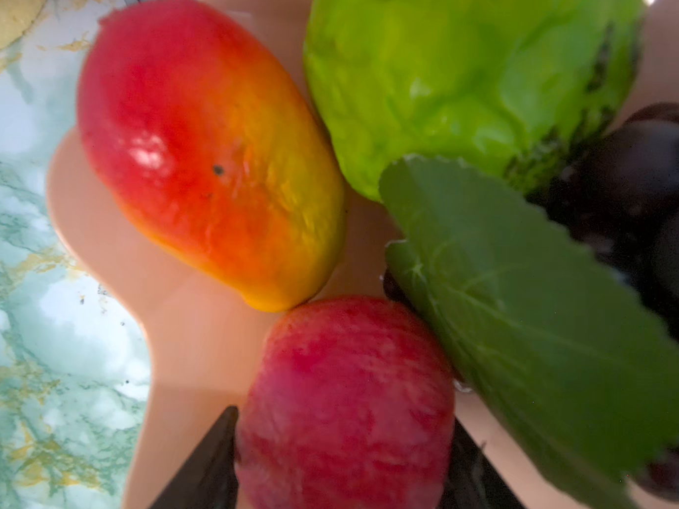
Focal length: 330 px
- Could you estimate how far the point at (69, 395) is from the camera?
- 17.2 centimeters
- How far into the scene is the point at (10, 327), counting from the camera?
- 17.4 centimeters
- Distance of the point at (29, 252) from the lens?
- 16.8 centimeters
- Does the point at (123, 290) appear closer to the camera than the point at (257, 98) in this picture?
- no
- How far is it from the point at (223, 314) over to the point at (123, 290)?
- 3.0 centimeters
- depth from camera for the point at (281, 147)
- 6.9 centimeters
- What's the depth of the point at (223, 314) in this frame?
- 11.1 centimeters
